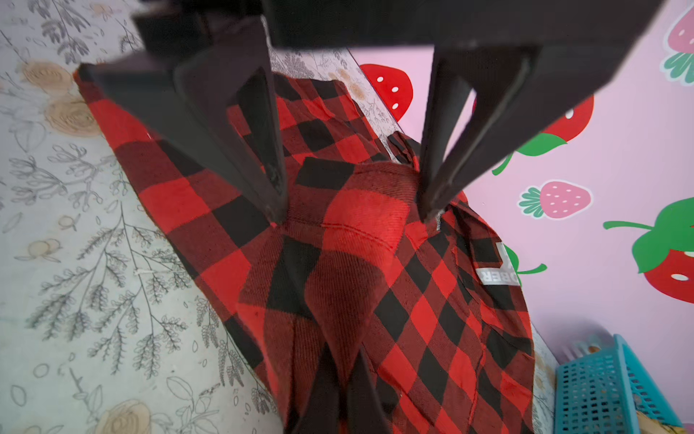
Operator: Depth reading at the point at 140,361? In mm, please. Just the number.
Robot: 159
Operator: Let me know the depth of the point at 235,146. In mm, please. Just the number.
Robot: 78
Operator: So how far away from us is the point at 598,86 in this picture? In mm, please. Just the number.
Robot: 50
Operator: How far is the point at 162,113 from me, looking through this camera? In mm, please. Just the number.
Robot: 60
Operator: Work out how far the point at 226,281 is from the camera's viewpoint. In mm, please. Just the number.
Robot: 198
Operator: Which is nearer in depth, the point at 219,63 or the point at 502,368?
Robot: point at 219,63
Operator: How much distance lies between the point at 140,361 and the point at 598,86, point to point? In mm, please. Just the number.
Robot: 244
